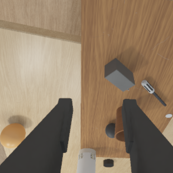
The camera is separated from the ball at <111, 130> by 0.50 m.
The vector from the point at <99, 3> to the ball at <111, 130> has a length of 0.36 m.
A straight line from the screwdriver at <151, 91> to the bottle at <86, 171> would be 0.40 m long.
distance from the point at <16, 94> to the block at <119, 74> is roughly 0.28 m
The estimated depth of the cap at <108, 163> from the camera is 0.74 m.
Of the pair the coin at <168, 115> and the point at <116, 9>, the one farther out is the coin at <168, 115>.
